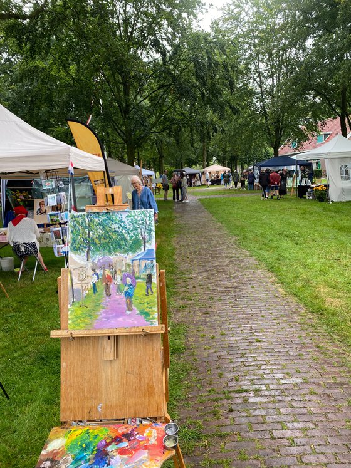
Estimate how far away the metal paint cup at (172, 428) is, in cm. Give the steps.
Edges: (164, 429), (178, 429)
Actual span ≈ 8.6 cm
Span in pixels = 178 - 164 = 14 px
Focal length ≈ 380 px
Distance from the camera = focal length × actual span / span in pixels = 380 × 8.6 / 14 = 233.4 cm
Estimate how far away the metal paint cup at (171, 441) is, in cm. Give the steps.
Edges: (170, 434), (170, 450)
Actual span ≈ 8.7 cm
Span in pixels = 450 - 434 = 16 px
Distance from the camera = focal length × actual span / span in pixels = 380 × 8.7 / 16 = 206.6 cm
